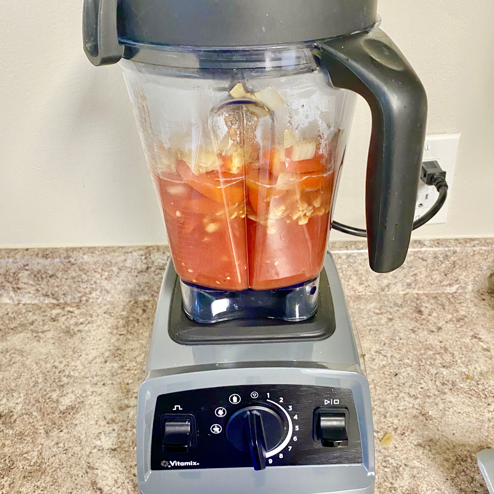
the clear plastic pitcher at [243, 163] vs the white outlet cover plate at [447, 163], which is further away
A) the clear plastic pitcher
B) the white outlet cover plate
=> B
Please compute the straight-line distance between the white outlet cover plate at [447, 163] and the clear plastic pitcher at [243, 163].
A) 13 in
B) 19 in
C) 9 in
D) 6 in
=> A
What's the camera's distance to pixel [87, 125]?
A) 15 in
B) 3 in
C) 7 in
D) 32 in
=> D
